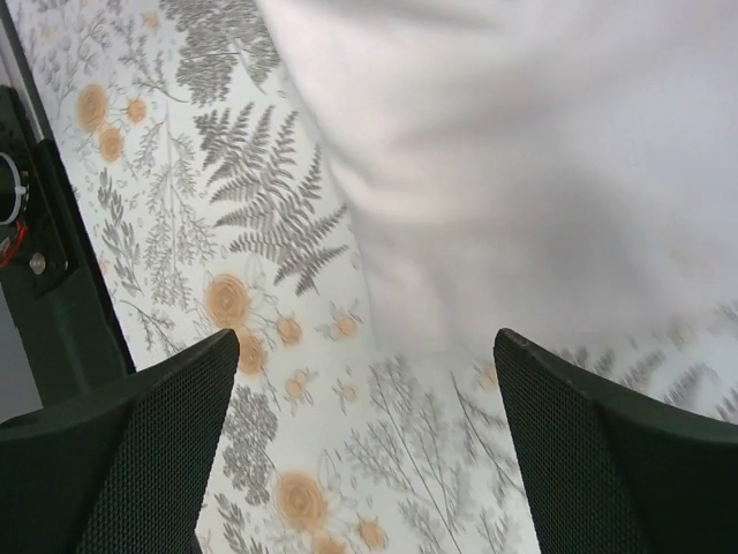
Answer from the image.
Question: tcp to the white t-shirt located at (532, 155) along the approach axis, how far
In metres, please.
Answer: roughly 0.121 m

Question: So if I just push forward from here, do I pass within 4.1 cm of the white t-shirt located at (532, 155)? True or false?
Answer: false

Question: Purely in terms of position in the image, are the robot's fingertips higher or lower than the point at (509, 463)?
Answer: higher

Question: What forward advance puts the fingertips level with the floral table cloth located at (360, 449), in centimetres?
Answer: roughly 2.1 cm

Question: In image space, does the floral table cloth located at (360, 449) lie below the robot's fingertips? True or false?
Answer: true

